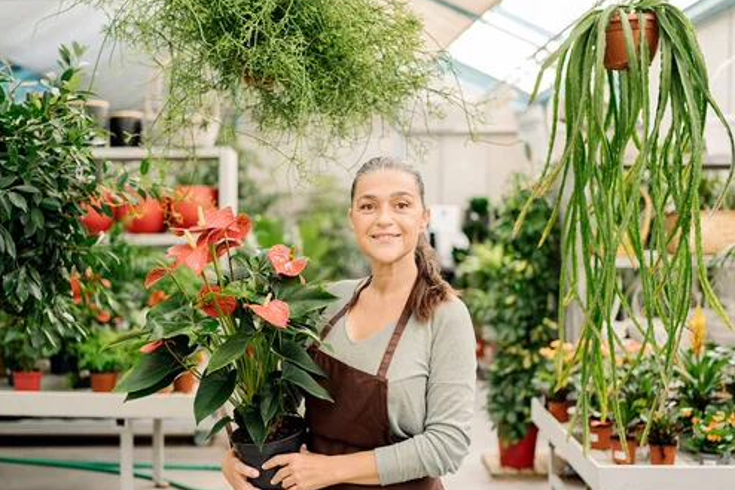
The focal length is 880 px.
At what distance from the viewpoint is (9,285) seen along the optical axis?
211 cm

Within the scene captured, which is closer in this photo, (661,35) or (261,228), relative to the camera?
(661,35)

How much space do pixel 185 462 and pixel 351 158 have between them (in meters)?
4.51

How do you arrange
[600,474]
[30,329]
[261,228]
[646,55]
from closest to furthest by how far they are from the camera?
[646,55] < [30,329] < [600,474] < [261,228]

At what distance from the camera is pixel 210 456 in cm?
548

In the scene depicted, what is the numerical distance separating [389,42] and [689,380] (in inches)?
87.5

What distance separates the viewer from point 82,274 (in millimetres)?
2404

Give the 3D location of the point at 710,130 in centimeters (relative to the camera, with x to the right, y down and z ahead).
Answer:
(147, -49, 376)

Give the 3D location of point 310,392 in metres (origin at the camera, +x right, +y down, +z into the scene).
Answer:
(-0.10, 0.25, 1.49)

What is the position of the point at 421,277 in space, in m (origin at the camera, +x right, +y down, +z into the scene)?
(0.10, 0.06, 1.67)

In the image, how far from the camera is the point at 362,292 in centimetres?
172

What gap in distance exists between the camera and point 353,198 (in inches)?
64.4

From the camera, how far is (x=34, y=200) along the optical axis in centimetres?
209

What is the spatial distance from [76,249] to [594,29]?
4.82 ft

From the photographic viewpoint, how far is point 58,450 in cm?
562

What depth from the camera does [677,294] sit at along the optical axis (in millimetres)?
1402

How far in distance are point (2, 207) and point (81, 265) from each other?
311 millimetres

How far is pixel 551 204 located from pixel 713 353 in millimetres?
1539

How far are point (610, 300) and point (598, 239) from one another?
10cm

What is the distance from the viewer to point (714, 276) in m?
4.19

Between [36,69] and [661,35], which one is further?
[36,69]

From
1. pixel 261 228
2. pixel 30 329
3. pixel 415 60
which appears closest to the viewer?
pixel 415 60

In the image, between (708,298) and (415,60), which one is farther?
(415,60)
